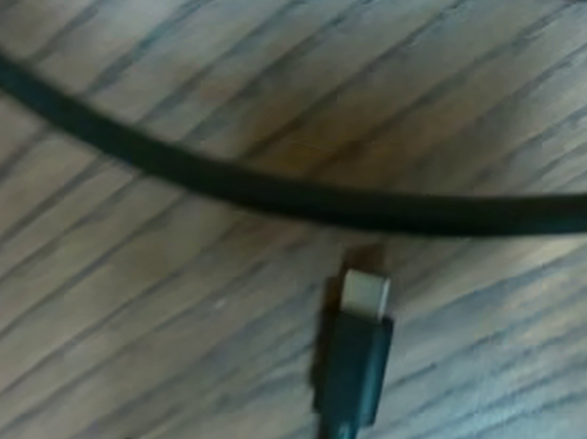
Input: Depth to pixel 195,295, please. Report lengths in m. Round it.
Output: Pixel 195,295 sits 0.13 m from the camera.
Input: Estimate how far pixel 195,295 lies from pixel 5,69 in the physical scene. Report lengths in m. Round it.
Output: The estimated distance from pixel 195,295 to pixel 5,69 is 0.05 m.
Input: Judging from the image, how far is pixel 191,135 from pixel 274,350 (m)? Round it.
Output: Measured point to point, pixel 191,135 and pixel 274,350 are 0.04 m apart.
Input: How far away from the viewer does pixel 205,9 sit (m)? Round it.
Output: Pixel 205,9 appears at a camera distance of 0.12 m.
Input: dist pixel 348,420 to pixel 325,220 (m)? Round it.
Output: The segment joining pixel 348,420 and pixel 325,220 has a length of 0.04 m.
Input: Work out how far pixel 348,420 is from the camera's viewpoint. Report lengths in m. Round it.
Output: Seen from the camera, pixel 348,420 lies at a depth of 0.12 m.
